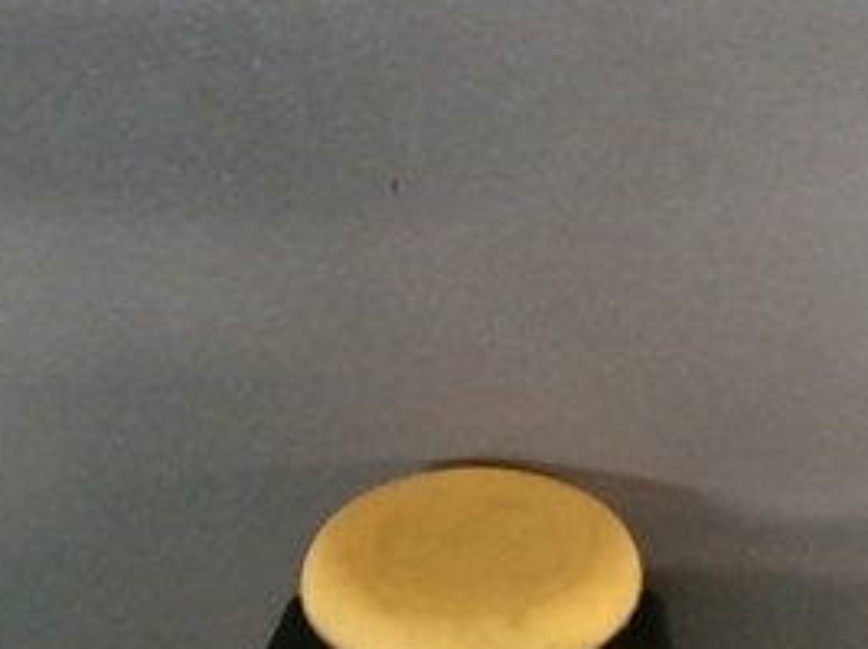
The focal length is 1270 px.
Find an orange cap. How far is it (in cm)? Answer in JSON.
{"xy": [478, 582], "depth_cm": 13.5}
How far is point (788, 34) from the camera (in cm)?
14.1
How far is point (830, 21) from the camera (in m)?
0.14
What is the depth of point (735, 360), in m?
0.15
